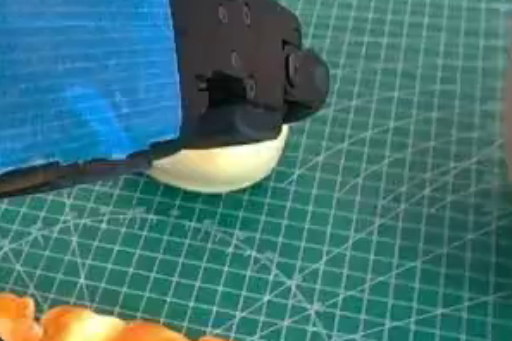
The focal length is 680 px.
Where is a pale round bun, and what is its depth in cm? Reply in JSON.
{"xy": [235, 167], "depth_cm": 28.5}
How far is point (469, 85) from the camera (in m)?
0.34
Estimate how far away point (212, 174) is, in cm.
28.8
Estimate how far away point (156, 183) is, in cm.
31.4
